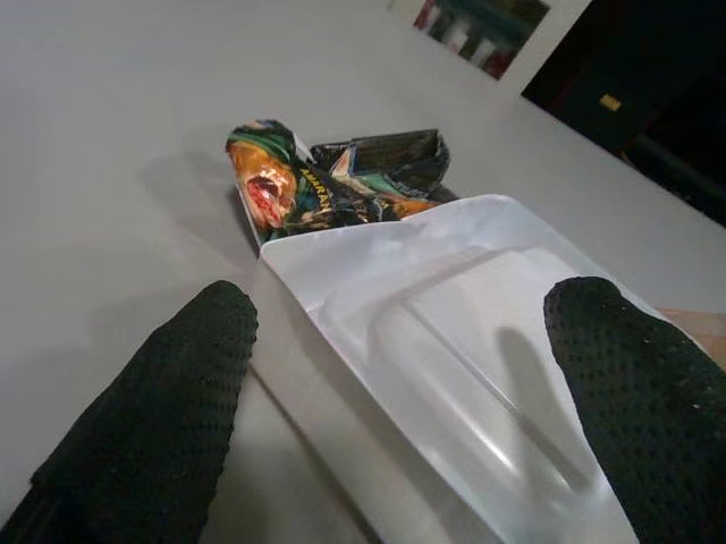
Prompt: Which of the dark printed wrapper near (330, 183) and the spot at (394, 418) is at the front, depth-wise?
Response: The spot at (394, 418) is the nearer one.

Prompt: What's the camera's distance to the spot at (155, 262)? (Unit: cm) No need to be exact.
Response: I'd estimate 16 centimeters.

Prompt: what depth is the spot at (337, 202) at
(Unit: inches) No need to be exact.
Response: About 7 inches from the camera.

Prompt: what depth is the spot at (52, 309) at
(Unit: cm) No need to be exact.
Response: It's roughly 13 centimeters from the lens.

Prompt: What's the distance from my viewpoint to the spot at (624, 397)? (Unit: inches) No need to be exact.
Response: I'd estimate 3 inches.

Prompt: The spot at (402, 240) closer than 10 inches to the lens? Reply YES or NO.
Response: YES

